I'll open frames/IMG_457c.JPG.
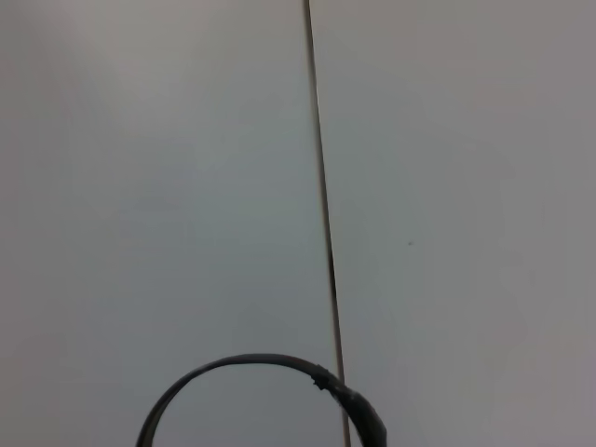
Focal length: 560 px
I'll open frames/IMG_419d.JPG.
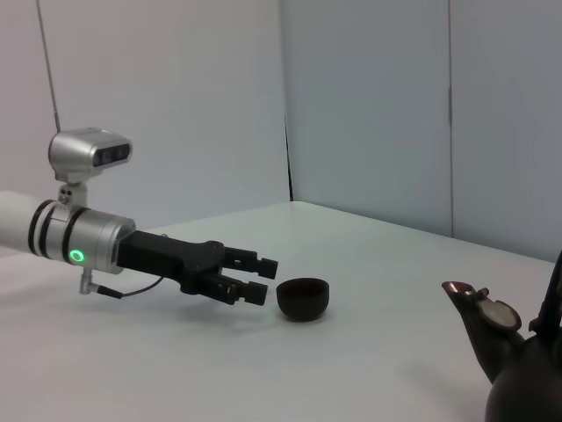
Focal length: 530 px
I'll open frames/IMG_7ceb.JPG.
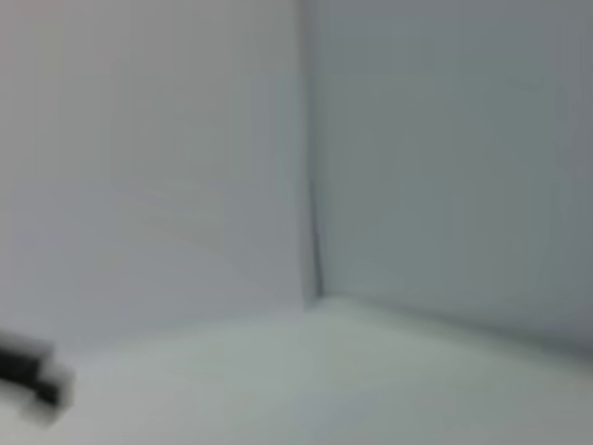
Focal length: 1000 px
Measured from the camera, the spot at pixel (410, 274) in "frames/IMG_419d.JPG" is 60.4 centimetres away.
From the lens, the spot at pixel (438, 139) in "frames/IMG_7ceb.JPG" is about 85.2 centimetres away.
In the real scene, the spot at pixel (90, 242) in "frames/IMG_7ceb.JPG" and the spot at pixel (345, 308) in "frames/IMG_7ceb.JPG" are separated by 25.9 centimetres, point to point.
